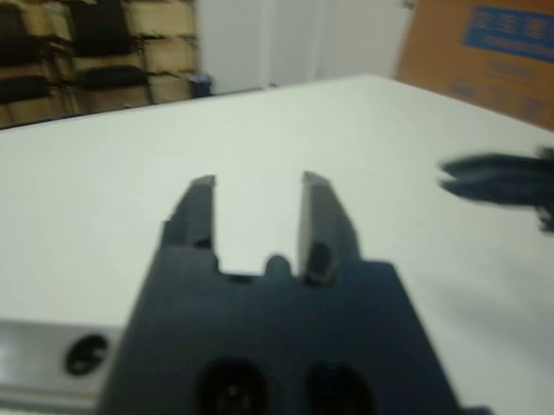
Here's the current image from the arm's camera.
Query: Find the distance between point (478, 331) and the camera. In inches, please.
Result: About 8.4 inches
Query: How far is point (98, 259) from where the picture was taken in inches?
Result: About 9.7 inches
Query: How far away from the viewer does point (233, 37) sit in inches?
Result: About 104.0 inches
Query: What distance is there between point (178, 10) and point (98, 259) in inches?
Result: About 114.2 inches
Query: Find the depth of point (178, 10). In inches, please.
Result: About 94.1 inches
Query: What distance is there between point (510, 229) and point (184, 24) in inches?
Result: About 116.8 inches
